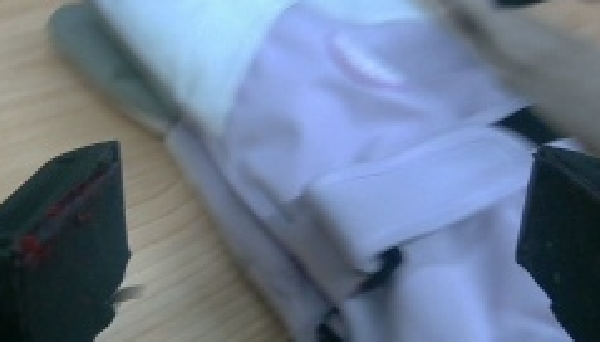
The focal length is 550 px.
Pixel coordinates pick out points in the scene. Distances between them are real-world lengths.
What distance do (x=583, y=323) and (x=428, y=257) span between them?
57 millimetres

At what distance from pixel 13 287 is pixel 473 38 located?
0.30 metres

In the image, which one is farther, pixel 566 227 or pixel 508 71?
pixel 508 71

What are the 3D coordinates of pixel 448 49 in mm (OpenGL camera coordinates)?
(53, 44, -198)

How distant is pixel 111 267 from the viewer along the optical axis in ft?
0.29

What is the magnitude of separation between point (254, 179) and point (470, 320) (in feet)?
0.24

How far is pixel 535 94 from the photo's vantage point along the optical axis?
0.974 ft

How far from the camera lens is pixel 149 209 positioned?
8.35 inches

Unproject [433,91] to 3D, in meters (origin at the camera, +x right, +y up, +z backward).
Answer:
(0.043, 0.026, -0.178)

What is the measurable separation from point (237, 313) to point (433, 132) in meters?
0.09

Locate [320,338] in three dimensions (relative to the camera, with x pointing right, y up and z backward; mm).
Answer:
(6, -48, -158)

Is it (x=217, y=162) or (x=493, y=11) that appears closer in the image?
(x=217, y=162)

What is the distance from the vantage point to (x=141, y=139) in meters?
0.23

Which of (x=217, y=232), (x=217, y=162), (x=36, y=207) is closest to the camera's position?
(x=36, y=207)

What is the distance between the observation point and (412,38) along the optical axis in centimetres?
19.6

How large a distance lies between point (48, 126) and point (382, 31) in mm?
145

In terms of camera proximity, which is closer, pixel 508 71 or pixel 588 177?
pixel 588 177

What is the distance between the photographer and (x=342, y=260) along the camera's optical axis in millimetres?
142

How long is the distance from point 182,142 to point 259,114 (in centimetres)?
5.0

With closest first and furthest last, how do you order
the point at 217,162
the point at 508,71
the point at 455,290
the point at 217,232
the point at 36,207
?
the point at 36,207, the point at 455,290, the point at 217,162, the point at 217,232, the point at 508,71

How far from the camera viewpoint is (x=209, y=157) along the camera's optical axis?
19.3cm

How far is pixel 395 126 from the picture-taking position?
0.537 feet

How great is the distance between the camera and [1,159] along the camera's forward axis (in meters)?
0.21
